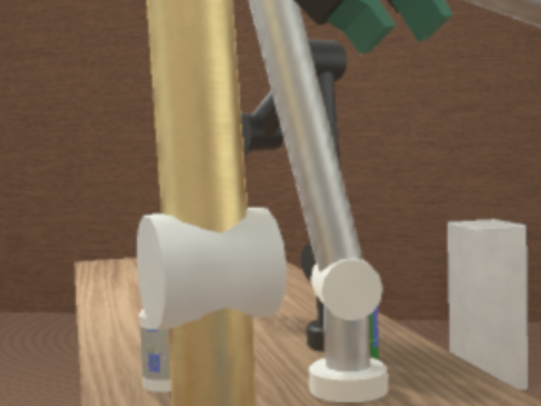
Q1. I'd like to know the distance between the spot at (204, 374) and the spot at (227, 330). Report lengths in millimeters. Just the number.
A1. 45

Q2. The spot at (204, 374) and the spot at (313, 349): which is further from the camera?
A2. spot at (313, 349)

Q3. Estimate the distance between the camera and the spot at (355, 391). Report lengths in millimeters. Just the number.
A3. 970

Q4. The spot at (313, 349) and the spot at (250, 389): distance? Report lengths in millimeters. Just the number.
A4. 460

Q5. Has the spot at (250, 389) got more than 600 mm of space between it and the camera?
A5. Yes.

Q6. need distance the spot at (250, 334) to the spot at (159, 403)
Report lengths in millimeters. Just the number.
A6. 283

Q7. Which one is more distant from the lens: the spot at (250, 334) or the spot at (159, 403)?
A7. spot at (159, 403)

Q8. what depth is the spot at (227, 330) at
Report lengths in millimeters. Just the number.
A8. 749

